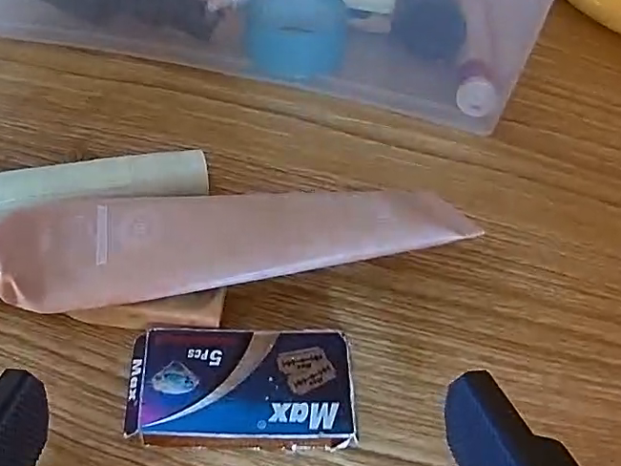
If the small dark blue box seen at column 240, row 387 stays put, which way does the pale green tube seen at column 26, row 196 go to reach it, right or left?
Right
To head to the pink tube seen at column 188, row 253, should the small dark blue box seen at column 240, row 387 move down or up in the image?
Up
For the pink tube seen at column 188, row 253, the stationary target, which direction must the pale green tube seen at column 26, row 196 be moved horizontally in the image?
Right
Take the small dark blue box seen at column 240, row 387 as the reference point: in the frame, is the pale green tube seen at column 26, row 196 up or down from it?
Up
